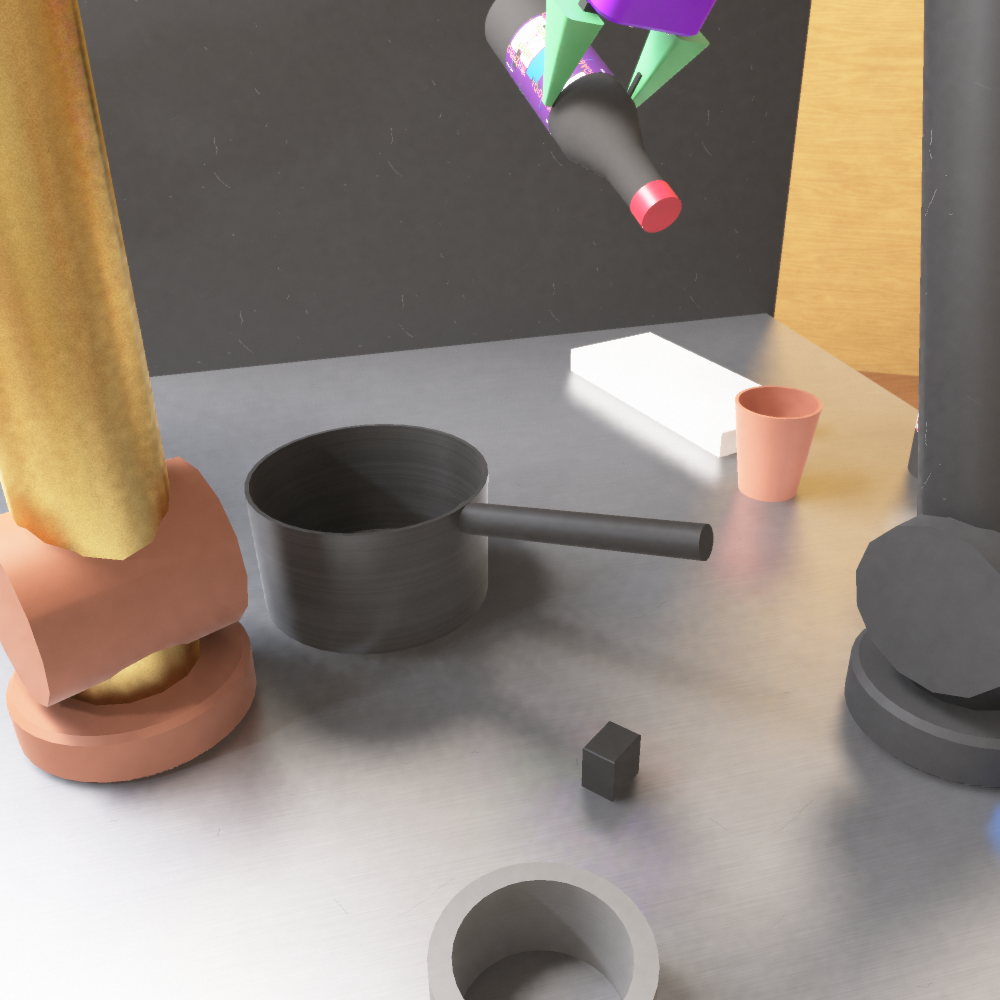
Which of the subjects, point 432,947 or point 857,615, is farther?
point 857,615

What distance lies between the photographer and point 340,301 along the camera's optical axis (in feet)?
3.756

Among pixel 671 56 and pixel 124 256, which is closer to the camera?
pixel 124 256

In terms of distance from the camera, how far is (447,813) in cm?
54.8

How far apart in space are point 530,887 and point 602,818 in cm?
10.1

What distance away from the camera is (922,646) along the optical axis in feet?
1.803

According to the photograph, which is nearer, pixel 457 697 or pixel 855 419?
pixel 457 697

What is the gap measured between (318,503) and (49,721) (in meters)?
0.273

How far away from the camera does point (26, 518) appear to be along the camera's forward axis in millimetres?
525

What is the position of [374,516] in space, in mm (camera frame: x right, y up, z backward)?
(-102, -13, -809)

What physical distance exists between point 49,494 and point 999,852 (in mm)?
525

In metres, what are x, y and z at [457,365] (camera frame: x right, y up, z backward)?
(-0.049, 0.155, -1.146)

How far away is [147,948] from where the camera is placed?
477 millimetres

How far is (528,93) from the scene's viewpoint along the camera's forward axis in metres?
0.735

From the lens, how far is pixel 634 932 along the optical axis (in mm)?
424

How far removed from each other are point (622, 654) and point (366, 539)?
189mm

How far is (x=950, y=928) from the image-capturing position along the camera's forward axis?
1.571 ft
